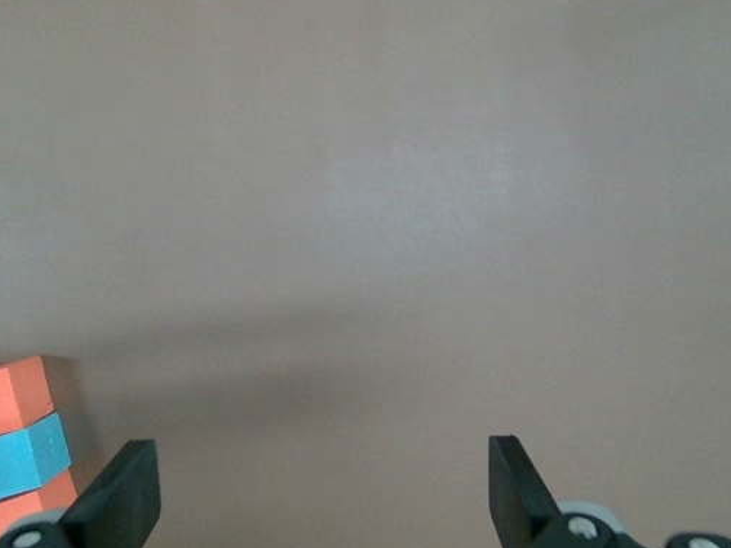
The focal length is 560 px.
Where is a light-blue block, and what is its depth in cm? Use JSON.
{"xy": [12, 464], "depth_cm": 53.5}
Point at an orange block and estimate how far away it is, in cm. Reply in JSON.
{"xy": [5, 399], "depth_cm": 53.9}
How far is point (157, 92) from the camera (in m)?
0.602
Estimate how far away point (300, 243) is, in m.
0.605
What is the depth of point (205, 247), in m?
0.603
